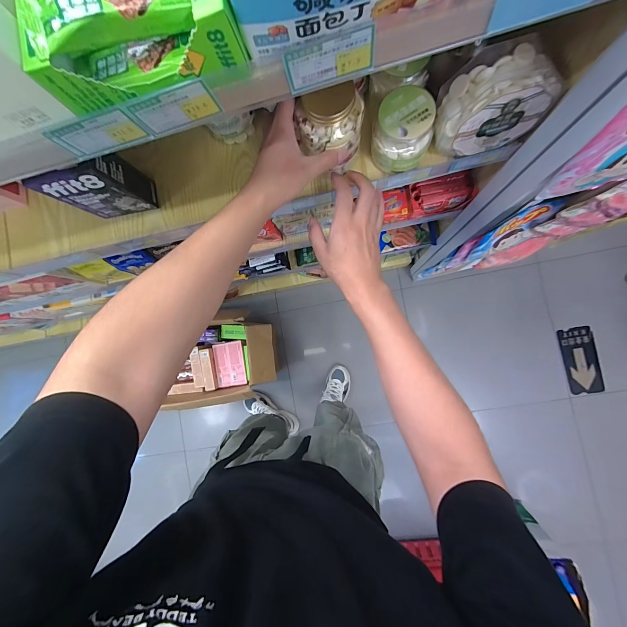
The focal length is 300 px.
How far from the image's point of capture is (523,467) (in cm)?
160.2

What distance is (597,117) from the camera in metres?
0.315

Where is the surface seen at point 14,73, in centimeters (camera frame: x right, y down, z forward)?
(-21.5, -17.2, 21.7)

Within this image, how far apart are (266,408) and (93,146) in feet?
4.119

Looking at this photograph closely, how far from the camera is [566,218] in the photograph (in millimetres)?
533

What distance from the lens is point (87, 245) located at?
564 mm

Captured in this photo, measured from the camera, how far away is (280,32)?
0.220 metres

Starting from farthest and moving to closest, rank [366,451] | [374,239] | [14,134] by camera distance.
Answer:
[366,451] → [374,239] → [14,134]

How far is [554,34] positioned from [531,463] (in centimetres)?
183.1

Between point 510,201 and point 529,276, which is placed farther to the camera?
point 529,276

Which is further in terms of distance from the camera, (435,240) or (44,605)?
(435,240)

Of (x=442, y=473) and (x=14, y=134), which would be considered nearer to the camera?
(x=14, y=134)

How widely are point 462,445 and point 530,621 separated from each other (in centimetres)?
13.9

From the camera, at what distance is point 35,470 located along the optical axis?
0.178 metres

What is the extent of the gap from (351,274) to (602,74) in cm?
32.2

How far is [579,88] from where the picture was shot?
33.9 cm

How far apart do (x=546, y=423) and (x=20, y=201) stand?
79.97 inches

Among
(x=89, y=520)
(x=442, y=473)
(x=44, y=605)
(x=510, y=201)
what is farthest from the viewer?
(x=510, y=201)

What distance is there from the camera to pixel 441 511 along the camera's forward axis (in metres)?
0.308

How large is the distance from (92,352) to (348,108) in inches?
14.56

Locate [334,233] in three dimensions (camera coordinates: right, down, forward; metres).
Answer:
(0.028, -0.108, 0.408)

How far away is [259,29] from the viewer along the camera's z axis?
0.216m

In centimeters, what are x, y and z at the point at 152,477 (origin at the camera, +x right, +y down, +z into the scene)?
(-78.9, 80.3, 147.9)
